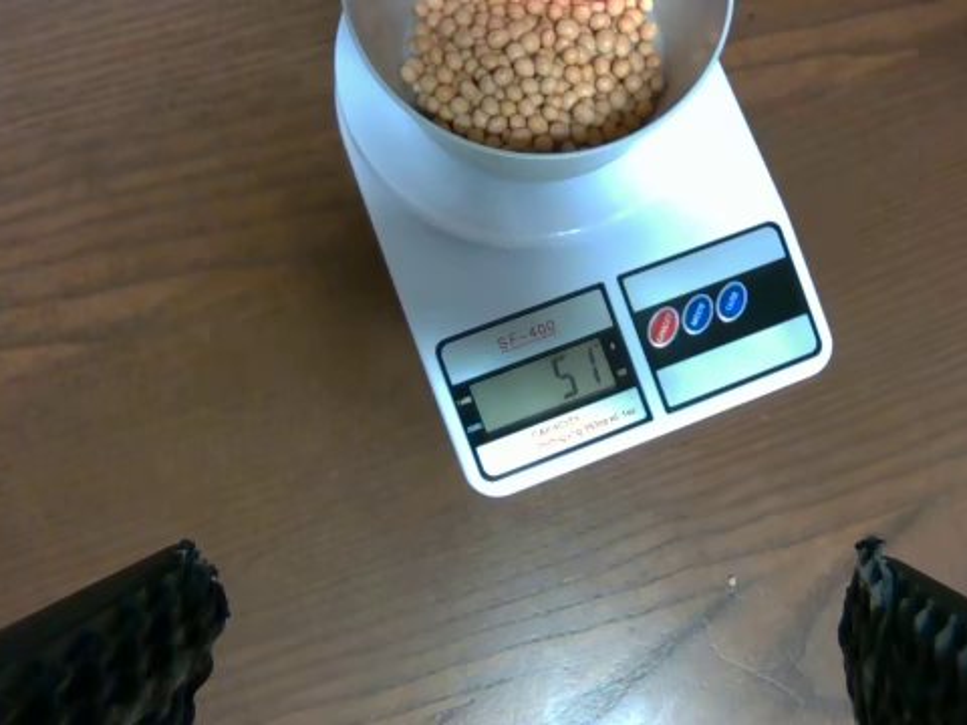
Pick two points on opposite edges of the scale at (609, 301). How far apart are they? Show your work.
Physical size ≈ 15.2 cm
Edge pixels: (391, 271), (752, 139)
Size in pixels = √((752 − 391)² + (271 − 139)²) = 384 px
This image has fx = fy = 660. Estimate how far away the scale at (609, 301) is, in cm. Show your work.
Distance from the camera = focal length × physical size / size in pixels = 660 × 15.2 / 384 = 26.1 cm
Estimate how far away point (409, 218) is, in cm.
24.5
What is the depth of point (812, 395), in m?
0.273
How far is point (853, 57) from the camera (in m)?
0.297
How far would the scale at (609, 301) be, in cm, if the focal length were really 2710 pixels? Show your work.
Distance from the camera = focal length × physical size / size in pixels = 2710 × 15.2 / 384 = 107.3 cm
